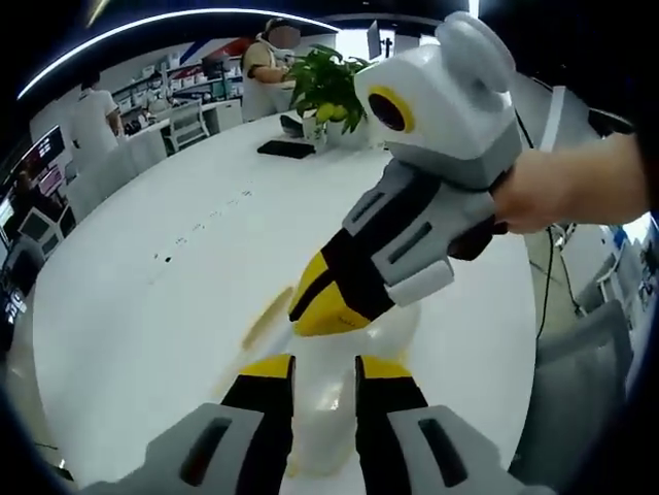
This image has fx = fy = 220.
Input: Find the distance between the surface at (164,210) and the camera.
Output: Approx. 15.1in
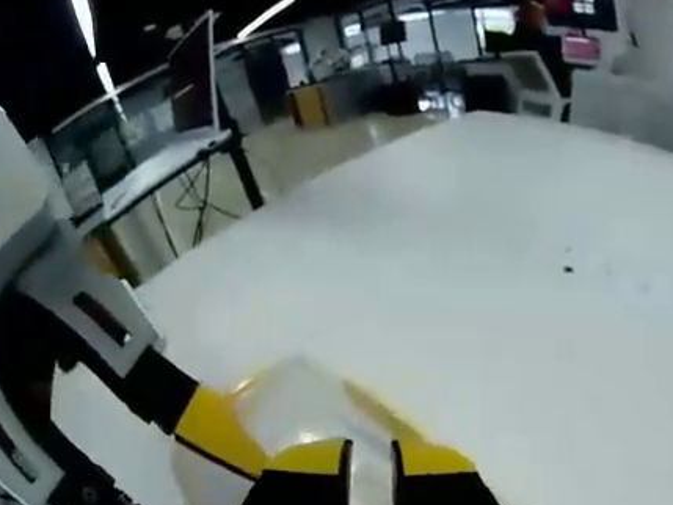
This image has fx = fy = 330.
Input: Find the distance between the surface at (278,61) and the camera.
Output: Approx. 176.9in
